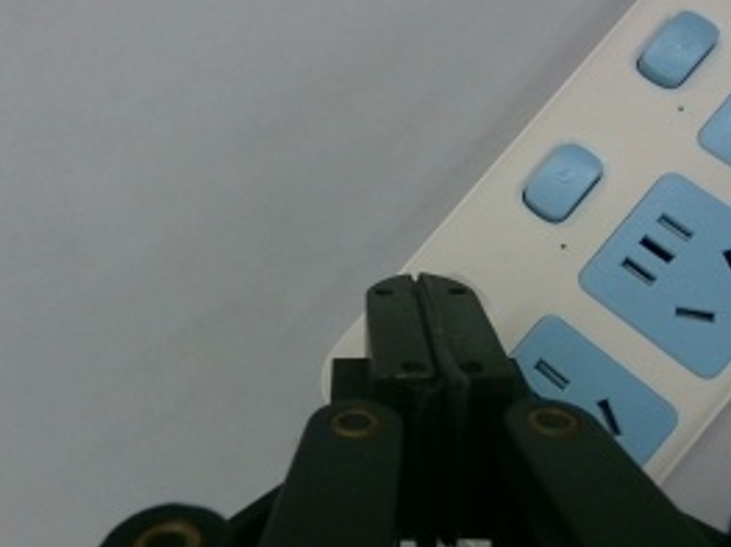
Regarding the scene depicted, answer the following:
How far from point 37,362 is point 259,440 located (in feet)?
0.256

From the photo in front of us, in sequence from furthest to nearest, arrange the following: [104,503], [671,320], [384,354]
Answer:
[104,503]
[671,320]
[384,354]

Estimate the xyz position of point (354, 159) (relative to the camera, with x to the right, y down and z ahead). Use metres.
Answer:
(-0.003, -0.035, 0.186)

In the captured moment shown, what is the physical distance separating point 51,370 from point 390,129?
0.129 meters

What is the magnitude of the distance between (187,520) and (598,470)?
4.3 centimetres

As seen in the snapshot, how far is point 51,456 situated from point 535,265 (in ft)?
0.495

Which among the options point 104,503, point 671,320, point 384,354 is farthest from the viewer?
point 104,503

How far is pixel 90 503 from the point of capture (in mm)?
174

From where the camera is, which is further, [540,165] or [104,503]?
[104,503]

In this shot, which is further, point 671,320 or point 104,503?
point 104,503

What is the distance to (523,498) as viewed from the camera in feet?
0.215

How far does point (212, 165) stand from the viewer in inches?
7.66

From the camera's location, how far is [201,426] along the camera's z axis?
0.174 m

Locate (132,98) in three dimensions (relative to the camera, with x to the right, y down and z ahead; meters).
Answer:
(-0.080, -0.060, 0.207)

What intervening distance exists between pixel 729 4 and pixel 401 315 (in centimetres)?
11.6

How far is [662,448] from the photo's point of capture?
0.123 meters

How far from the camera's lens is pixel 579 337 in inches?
5.14

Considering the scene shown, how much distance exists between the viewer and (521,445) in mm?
68

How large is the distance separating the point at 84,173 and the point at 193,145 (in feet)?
0.129

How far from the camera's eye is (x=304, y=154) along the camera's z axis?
0.621ft

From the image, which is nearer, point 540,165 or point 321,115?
point 540,165

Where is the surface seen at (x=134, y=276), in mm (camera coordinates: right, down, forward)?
(-73, 1, 190)

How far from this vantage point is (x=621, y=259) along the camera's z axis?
13.3cm
